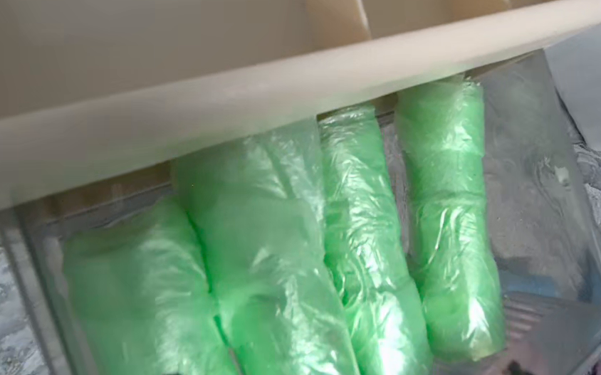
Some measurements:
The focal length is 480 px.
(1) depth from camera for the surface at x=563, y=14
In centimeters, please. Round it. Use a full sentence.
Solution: The surface at x=563, y=14 sits 14 centimeters from the camera.
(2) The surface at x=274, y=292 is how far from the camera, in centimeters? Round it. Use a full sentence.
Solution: The range from the camera to the surface at x=274, y=292 is 14 centimeters.
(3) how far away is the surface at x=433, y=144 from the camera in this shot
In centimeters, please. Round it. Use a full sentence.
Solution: The surface at x=433, y=144 sits 19 centimeters from the camera.
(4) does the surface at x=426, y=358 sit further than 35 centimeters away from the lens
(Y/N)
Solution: N
